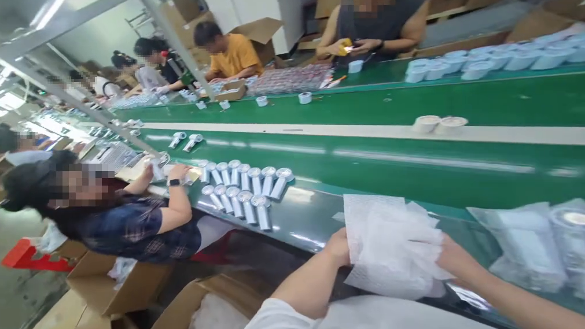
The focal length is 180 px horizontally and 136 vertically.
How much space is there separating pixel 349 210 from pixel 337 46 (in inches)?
44.78

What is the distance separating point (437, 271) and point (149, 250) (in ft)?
2.90

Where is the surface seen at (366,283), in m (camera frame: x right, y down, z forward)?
(0.155, 0.345, 0.446)

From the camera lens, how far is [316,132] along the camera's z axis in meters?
0.94

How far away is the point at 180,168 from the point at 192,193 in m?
0.17

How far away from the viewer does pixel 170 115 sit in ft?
5.50

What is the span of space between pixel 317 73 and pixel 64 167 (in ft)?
4.18

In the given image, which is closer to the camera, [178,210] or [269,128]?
[178,210]

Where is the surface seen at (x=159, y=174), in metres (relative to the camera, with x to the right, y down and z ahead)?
(-0.659, 0.062, 0.770)

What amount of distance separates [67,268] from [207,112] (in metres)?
2.97

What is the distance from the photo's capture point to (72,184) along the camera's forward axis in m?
0.39

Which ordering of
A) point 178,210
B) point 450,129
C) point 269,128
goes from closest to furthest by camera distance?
point 178,210 < point 450,129 < point 269,128

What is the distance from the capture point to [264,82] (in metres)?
1.24

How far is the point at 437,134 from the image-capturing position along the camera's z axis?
83.2 centimetres

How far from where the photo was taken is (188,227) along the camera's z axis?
0.76 m

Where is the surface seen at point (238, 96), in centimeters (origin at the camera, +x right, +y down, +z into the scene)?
(-37.6, -62.9, 125.2)

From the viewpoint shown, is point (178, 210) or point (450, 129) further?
point (450, 129)

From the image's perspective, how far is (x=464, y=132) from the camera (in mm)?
787

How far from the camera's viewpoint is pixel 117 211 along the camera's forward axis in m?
0.48

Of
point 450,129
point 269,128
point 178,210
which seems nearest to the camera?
point 178,210

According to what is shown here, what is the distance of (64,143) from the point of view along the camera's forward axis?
5.001 ft

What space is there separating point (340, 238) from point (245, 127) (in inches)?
32.97
